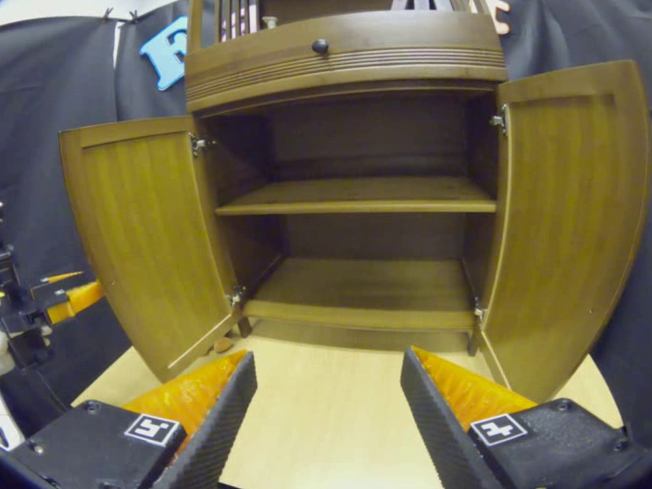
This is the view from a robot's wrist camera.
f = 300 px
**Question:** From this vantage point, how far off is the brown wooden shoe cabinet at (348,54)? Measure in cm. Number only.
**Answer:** 36.5

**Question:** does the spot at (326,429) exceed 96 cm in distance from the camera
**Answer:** no

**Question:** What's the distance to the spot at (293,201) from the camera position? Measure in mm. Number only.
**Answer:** 527

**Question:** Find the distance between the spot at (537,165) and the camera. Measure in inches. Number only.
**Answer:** 11.4

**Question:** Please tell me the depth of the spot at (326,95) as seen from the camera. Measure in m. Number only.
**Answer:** 0.420

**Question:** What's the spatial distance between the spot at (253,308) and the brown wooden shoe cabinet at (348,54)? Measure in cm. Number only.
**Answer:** 61.8

